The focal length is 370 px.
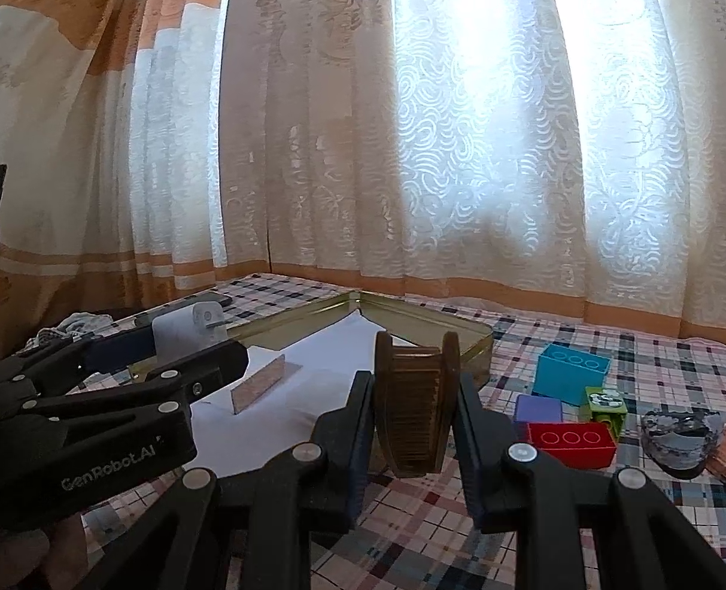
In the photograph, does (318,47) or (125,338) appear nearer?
(125,338)

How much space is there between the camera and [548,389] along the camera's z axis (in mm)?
289

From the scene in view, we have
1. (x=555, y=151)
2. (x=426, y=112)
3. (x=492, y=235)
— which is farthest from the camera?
(x=492, y=235)

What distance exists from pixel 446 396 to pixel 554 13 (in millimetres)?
493

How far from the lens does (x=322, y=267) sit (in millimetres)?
682

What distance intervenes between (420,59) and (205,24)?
0.619 metres

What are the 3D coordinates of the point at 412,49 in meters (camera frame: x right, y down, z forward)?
(0.060, -0.355, 0.444)

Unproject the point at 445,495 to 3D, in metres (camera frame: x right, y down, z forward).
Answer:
(0.049, 0.127, 0.204)

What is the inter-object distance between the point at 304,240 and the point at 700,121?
0.675 metres

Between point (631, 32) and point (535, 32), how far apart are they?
0.422 feet

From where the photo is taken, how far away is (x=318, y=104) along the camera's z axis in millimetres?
567

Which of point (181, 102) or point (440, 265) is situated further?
point (181, 102)

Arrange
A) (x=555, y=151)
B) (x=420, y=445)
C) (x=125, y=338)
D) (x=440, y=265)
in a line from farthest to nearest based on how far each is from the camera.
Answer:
(x=440, y=265) → (x=555, y=151) → (x=125, y=338) → (x=420, y=445)

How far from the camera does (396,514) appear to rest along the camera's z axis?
192mm

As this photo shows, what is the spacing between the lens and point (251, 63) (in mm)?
614

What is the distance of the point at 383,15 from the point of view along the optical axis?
44.7 cm

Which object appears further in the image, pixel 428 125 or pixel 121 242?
pixel 121 242

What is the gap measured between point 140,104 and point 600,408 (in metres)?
1.273

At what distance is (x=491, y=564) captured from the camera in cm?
14.8

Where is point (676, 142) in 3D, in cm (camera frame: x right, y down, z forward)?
(36.7, -18.3, 29.0)

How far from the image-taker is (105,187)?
3.442ft

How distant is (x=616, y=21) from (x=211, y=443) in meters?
0.618

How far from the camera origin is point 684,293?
34.2 centimetres
